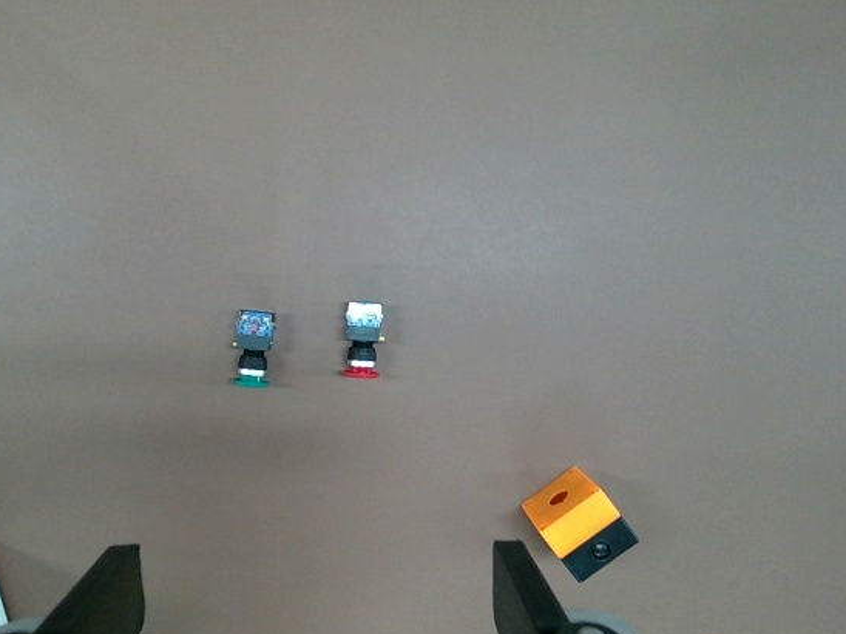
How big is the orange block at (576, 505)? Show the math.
Actual size ~ 6.8 cm
Edge pixels: (541, 532), (599, 489)
Size in the image = sqrt((599 - 541)**2 + (532 - 489)**2) = 72 px
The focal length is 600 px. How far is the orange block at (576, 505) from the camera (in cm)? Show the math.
Distance = focal length * actual size / size in the image = 600 * 6.8 / 72 = 56.7 cm
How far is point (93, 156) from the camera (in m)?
0.617
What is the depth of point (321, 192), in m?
0.614
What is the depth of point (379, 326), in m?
0.599
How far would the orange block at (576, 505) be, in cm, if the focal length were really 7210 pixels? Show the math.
Distance = focal length * actual size / size in the image = 7210 * 6.8 / 72 = 680.9 cm
